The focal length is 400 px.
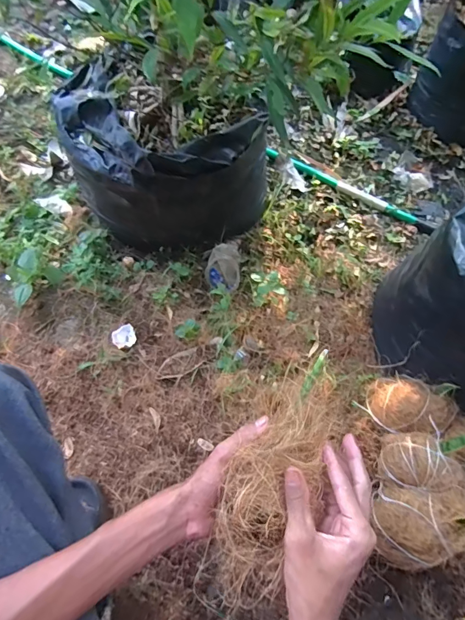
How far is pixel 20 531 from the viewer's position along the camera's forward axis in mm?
329

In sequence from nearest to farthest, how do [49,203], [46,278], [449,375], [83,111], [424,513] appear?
[424,513], [449,375], [83,111], [46,278], [49,203]

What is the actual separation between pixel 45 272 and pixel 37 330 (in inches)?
4.30

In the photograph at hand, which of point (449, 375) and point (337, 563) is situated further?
point (449, 375)

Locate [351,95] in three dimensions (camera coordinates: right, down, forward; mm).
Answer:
(356, -641, 1200)

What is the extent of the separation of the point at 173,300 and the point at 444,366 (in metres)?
0.481

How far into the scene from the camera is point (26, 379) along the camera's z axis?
0.375m

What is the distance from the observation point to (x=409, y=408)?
612mm

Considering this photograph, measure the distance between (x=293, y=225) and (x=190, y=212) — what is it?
264mm

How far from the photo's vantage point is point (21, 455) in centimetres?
33.2

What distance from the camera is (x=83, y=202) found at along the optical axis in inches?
34.27

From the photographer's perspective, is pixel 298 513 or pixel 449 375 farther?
pixel 449 375

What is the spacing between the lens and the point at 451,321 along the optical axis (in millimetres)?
565

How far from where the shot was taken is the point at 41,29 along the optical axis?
1249mm

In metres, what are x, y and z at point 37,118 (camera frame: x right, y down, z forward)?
(-0.510, -0.500, 1.047)

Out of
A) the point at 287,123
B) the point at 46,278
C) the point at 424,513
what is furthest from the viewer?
the point at 287,123

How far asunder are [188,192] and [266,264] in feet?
0.754

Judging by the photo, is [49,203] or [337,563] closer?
[337,563]

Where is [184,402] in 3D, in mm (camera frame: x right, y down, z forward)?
(-80, 154, 673)

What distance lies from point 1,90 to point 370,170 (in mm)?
1001

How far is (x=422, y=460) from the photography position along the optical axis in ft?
1.839

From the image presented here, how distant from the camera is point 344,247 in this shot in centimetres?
88.5

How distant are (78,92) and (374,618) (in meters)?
0.966
